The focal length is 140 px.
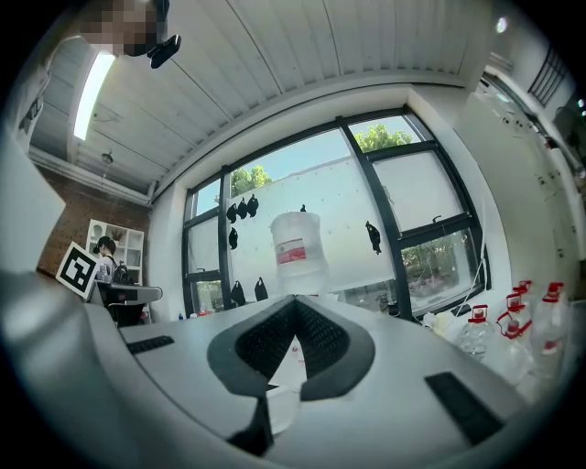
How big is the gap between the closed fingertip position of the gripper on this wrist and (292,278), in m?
0.547

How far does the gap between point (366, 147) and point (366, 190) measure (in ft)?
1.773

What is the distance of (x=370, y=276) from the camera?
1.040m

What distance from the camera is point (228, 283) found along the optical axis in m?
1.451

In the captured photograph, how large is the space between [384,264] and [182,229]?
283.4 centimetres

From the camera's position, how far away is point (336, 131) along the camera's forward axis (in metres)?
1.479

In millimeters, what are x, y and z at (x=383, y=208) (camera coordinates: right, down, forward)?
(743, -173, 1040)

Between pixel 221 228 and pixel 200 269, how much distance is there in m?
0.721

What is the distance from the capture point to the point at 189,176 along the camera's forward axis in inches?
75.16

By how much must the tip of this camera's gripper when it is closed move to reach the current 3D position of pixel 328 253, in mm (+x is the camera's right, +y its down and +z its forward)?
(306, 166, 1100)

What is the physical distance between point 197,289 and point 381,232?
2.485 m

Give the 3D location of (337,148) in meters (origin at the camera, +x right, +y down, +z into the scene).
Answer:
(0.489, -0.925, 1.423)

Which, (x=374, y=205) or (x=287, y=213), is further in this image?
(x=374, y=205)

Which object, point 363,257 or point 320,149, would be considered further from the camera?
point 320,149

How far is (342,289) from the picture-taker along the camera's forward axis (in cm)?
109.8

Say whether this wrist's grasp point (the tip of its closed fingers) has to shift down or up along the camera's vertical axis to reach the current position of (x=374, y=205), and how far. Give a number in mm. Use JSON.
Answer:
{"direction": "up", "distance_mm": 261}

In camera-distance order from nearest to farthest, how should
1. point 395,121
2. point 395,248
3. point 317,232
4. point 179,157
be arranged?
point 317,232 < point 395,248 < point 395,121 < point 179,157

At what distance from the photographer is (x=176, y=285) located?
63.81 inches

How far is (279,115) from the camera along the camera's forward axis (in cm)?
134.6

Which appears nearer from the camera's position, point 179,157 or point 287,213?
point 287,213

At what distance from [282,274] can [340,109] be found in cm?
183.7

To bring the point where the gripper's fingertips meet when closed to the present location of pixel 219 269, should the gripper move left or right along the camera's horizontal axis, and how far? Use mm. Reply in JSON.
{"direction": "left", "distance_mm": 901}

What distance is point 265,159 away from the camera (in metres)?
1.760

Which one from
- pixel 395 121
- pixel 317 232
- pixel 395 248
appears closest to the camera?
pixel 317 232

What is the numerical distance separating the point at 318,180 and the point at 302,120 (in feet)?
2.677

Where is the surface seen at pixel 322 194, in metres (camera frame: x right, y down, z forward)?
(0.278, -0.344, 1.342)

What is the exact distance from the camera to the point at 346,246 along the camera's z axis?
3.814 feet
